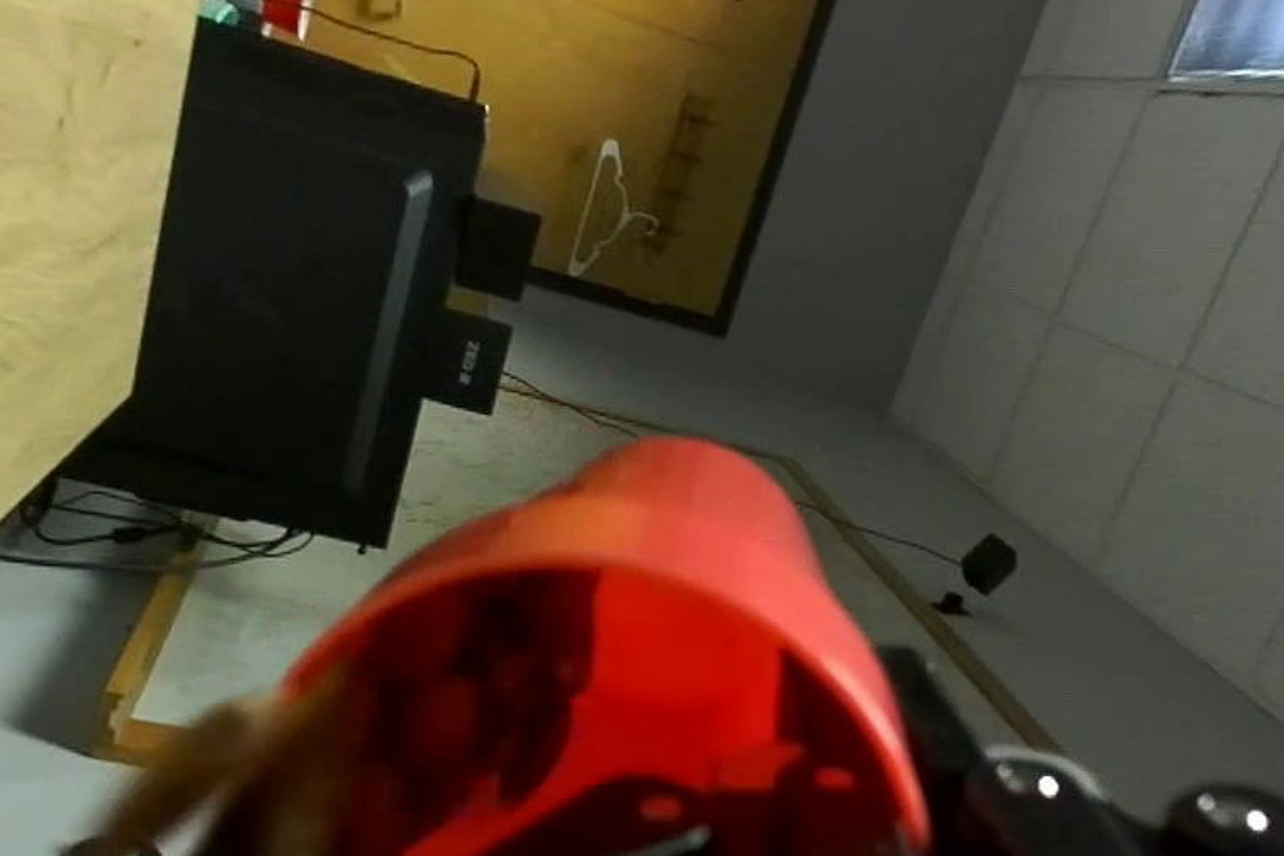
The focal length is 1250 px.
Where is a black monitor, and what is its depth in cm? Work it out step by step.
Position in the image: (291, 284)
Edge pixels: (231, 518), (368, 71)
Span in pixels = sqrt((368 - 231)^2 + (518 - 71)^2) = 468 px
True span: about 34.2 cm
Distance from the camera = focal length * true span / span in pixels = 1250 * 34.2 / 468 = 91.3 cm
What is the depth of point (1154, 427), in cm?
224.1
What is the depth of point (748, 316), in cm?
302.7
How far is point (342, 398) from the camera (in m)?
0.945
